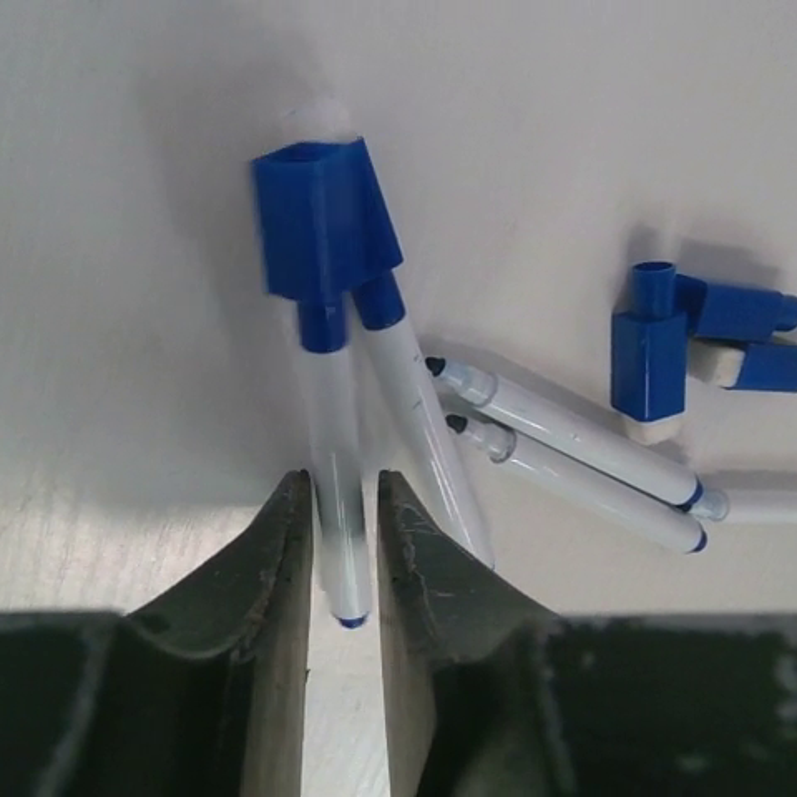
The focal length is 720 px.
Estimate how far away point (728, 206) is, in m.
0.164
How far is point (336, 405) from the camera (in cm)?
14.3
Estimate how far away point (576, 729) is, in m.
0.032
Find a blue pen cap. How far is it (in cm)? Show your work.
Location: (650, 324)
Endpoints: (649, 263), (649, 420)
Apparent span = 420 - 263 = 157 px
Actual span ≈ 3.6 cm
Distance from the camera = focal length * actual span / apparent span = 720 * 3.6 / 157 = 16.5 cm
